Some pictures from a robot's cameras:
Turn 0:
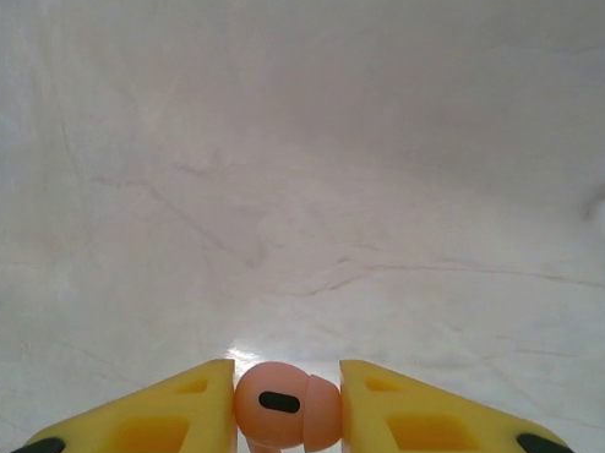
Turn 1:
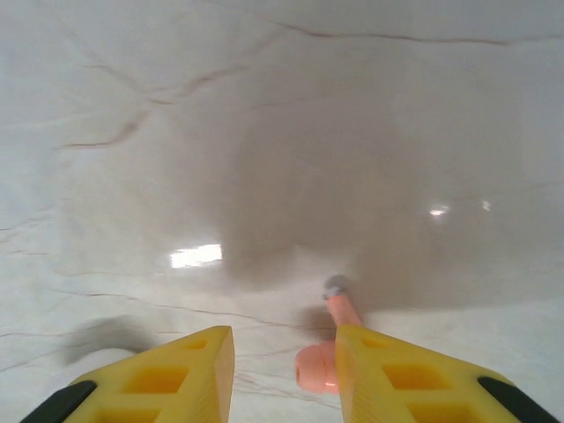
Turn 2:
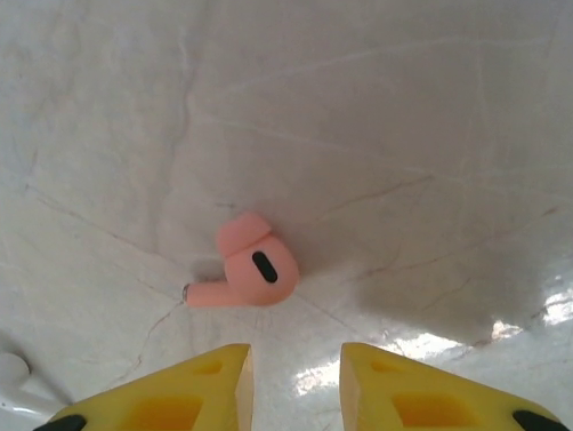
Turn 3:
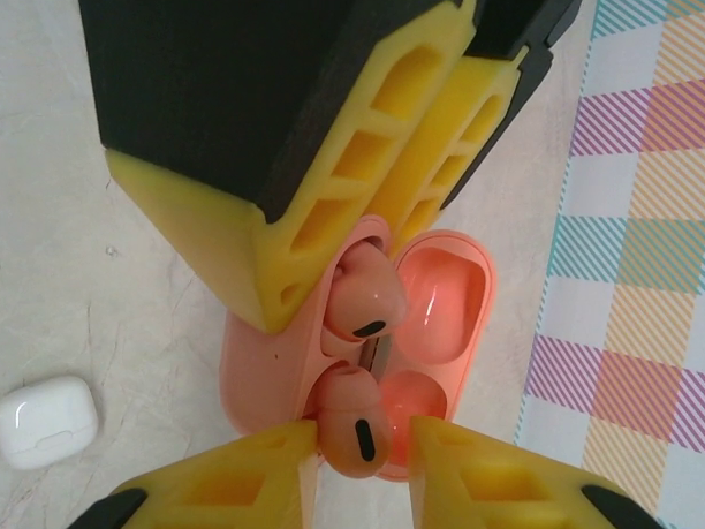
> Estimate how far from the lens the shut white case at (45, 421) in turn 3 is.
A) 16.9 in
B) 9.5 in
B
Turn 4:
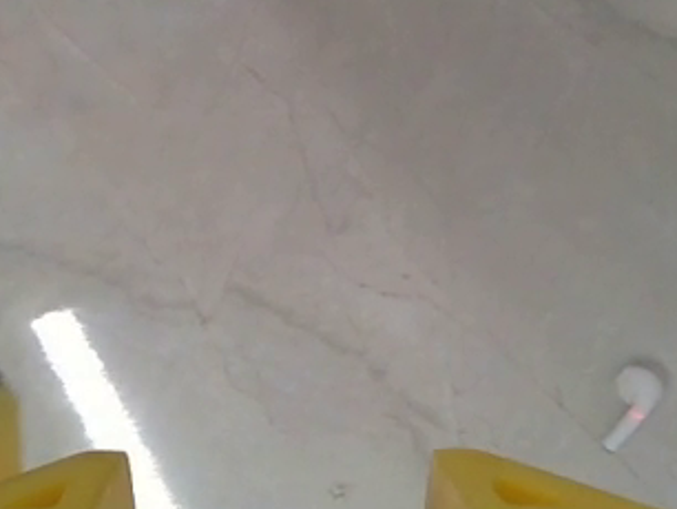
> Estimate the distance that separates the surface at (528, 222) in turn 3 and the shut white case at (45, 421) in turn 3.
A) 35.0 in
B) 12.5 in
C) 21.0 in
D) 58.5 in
C
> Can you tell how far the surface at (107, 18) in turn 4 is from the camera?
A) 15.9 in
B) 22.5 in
A
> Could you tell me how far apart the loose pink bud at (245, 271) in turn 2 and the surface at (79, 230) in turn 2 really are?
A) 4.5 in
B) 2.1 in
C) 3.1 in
B
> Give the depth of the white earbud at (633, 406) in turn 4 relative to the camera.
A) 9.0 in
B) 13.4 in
B
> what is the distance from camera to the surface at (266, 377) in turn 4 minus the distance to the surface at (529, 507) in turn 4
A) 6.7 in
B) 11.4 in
B
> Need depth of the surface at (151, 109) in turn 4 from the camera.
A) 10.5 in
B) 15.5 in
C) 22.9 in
B
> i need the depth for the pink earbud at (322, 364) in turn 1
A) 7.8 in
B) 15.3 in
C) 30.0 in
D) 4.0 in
D
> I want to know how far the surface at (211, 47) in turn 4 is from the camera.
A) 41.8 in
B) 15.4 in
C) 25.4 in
B
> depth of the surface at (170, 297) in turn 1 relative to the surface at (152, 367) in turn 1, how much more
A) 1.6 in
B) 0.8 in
A
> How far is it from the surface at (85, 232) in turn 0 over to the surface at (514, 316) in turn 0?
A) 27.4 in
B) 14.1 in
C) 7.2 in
C
